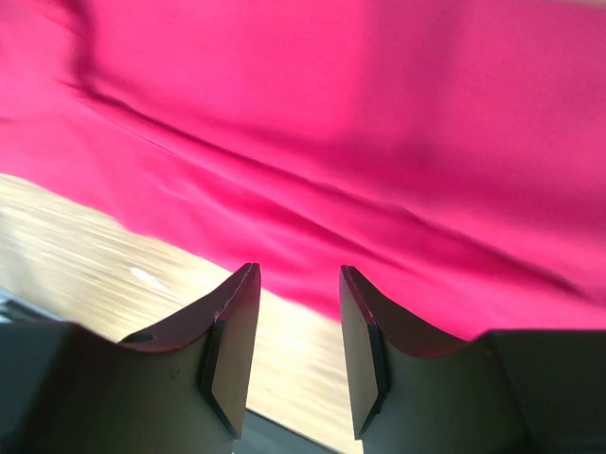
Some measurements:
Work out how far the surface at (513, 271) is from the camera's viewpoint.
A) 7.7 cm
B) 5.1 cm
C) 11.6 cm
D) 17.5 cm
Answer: D
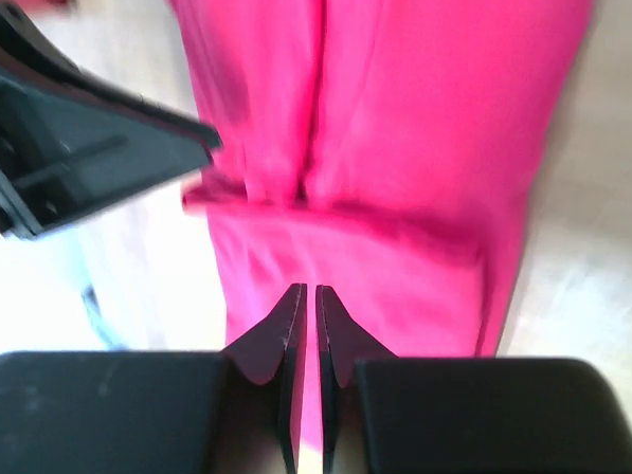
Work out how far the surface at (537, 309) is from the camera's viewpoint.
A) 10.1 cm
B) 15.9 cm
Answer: B
